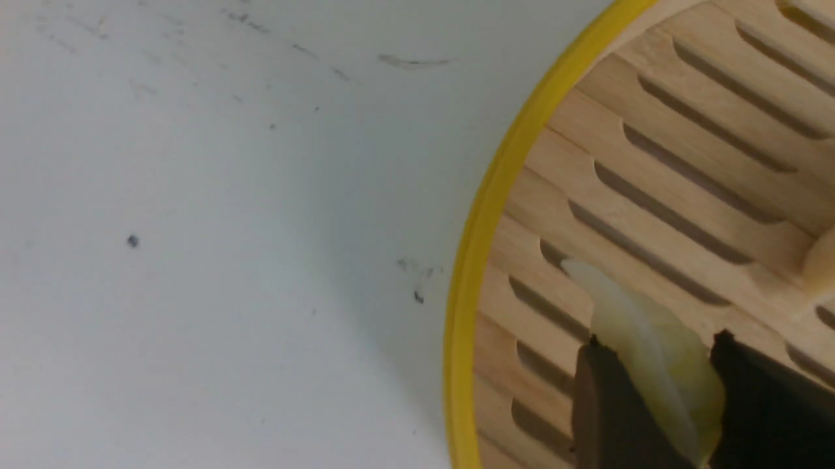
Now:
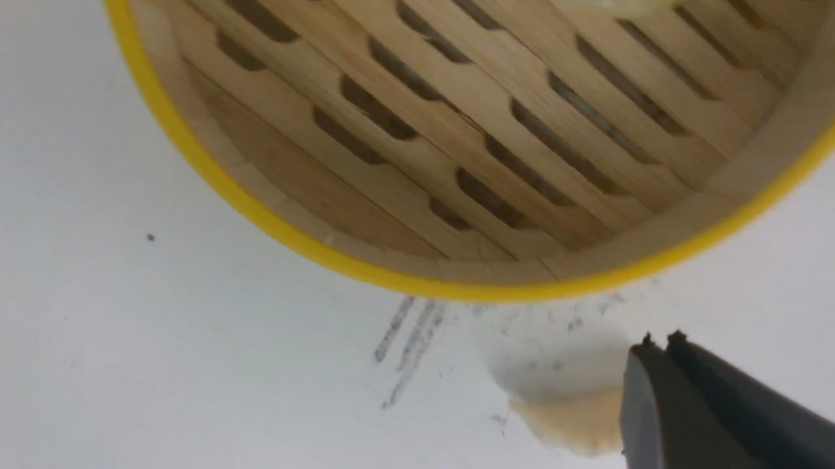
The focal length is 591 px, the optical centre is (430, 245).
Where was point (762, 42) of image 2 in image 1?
out of view
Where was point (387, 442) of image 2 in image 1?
out of view
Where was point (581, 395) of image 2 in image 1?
out of view
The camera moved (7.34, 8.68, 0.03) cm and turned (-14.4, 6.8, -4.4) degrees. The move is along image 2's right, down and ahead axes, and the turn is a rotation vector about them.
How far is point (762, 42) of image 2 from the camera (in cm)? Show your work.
Same point in image 1: out of view, so can't triangulate
Depth ≈ 18.6 cm
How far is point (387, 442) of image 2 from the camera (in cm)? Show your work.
Same point in image 1: out of view, so can't triangulate
Depth ≈ 25.2 cm
